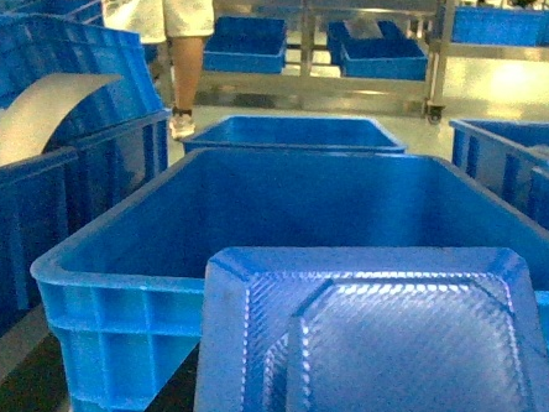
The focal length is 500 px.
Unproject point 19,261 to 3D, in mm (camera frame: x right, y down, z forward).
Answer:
(-263, 58, 534)

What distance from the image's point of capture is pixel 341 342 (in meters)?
0.061

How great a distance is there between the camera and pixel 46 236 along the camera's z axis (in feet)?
1.960

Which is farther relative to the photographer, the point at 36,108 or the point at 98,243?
the point at 36,108

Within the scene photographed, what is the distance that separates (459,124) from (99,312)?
2.973ft

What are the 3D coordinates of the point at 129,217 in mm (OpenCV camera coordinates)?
(-108, 9, 382)

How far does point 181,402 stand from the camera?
6.7 cm

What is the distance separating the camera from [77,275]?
0.258 metres

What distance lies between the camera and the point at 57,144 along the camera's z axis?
0.648m

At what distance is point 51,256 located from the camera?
11.10 inches

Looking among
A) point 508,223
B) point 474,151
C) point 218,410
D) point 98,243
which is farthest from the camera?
point 474,151

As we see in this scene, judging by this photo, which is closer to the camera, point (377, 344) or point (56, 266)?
point (377, 344)

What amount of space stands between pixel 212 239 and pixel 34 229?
213 millimetres

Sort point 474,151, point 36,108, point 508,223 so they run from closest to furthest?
point 508,223 → point 36,108 → point 474,151

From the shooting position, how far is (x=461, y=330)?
6.1 cm

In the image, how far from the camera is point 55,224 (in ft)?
2.027

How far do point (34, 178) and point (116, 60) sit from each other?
0.401m

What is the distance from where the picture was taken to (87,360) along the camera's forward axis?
27.0 cm

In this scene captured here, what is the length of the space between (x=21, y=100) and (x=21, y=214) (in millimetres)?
185

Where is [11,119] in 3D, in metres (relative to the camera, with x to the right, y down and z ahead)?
(-0.316, -0.104, 0.632)

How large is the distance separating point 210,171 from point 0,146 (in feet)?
0.813

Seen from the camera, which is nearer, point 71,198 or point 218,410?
point 218,410

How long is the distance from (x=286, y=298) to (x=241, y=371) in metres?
0.011
